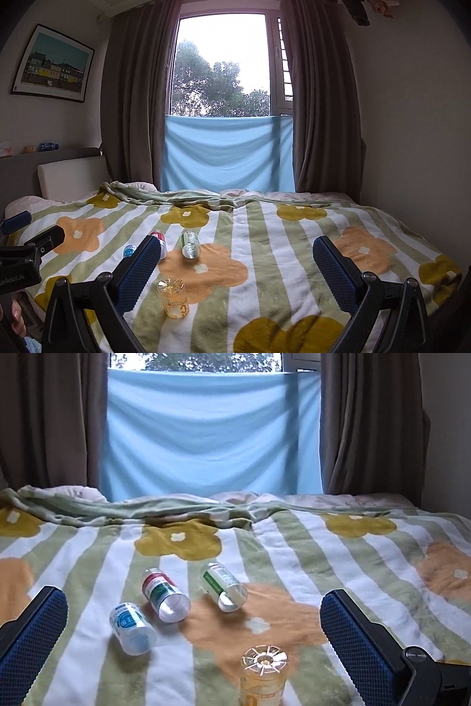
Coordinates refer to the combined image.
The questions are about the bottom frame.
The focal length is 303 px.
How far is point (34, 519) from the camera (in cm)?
87.4
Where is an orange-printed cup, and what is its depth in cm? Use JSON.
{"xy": [263, 681], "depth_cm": 30.3}
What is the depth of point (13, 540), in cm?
72.2
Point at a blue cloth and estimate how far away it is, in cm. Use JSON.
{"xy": [210, 434], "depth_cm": 140.3}
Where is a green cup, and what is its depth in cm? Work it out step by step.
Location: (223, 586)
Edges: (211, 598), (233, 575)
Apparent span = √((233 − 211)² + (598 − 575)²) = 32 px
Physical span ≈ 6.0 cm
Distance = focal length × physical span ÷ apparent span = 303 × 6.0 ÷ 32 = 56.8 cm
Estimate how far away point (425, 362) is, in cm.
106.7
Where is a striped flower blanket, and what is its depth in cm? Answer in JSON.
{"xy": [117, 586], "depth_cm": 63.3}
